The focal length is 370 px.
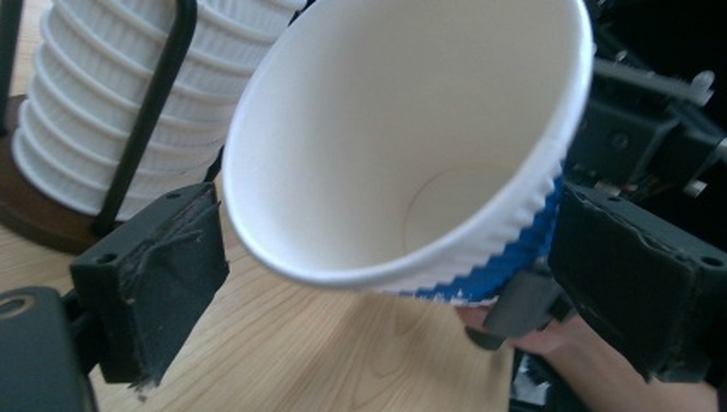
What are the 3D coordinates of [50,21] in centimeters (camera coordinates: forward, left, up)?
(13.2, 11.2, 6.6)

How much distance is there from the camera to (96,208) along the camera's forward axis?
158 millimetres

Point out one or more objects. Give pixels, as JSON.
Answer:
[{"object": "black wire holder", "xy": [158, 95]}]

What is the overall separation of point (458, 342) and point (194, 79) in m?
0.26

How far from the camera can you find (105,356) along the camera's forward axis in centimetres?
6.5

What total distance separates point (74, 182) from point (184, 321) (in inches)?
4.55

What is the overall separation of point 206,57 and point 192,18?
0.02 m

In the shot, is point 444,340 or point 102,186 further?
point 444,340

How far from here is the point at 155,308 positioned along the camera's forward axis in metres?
0.07

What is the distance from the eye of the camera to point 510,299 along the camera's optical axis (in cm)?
9.8

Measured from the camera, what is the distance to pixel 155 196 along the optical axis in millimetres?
169

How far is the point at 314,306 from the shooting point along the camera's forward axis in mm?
226

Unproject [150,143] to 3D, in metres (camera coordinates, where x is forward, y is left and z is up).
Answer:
(0.145, 0.084, 0.025)

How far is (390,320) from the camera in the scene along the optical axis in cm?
26.2

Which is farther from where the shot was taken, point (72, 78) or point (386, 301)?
point (386, 301)

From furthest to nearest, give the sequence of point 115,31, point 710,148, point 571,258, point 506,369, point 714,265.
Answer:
point 506,369 > point 710,148 > point 115,31 > point 571,258 > point 714,265

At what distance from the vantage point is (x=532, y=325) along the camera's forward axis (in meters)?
0.10

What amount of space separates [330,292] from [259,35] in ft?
0.53
